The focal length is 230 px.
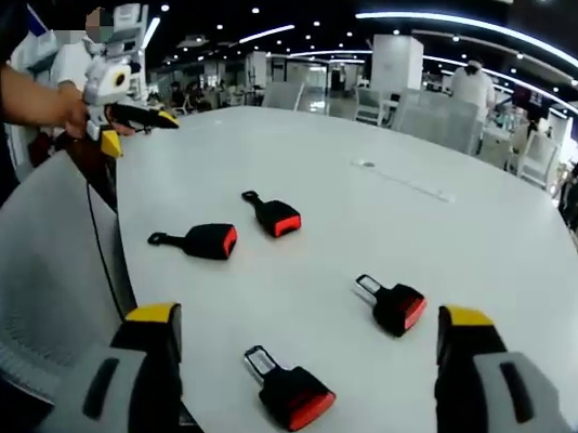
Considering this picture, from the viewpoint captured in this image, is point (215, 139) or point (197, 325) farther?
point (215, 139)

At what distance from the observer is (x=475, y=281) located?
9.70 inches

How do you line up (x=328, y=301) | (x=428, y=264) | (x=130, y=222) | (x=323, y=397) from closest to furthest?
1. (x=323, y=397)
2. (x=328, y=301)
3. (x=428, y=264)
4. (x=130, y=222)

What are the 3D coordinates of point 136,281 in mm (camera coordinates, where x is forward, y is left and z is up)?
(259, 213, -93)

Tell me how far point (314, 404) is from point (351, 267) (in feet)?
0.62

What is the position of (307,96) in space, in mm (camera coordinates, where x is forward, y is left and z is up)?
(5650, -495, 3273)

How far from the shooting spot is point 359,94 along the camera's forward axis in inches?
110.79

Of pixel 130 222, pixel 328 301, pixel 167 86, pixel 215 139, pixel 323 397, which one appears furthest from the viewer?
pixel 167 86

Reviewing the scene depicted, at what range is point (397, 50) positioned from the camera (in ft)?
11.60

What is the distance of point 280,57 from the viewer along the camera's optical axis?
223.77 inches

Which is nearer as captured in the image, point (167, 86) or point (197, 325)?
point (197, 325)

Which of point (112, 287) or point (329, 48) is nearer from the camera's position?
point (112, 287)

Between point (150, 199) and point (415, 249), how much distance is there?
1.737ft

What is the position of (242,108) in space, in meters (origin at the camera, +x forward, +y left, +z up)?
(1.699, 0.384, 0.876)

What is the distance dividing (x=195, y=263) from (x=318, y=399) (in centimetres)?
23.6

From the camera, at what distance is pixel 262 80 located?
5.81 meters

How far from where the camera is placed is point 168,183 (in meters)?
0.51

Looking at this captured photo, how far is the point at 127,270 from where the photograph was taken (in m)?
0.28

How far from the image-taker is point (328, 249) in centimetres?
32.4

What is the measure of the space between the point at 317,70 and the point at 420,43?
10.220 ft

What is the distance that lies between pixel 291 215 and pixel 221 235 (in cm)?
10.8

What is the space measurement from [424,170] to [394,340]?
56.4 centimetres

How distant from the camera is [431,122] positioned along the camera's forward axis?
2.932ft
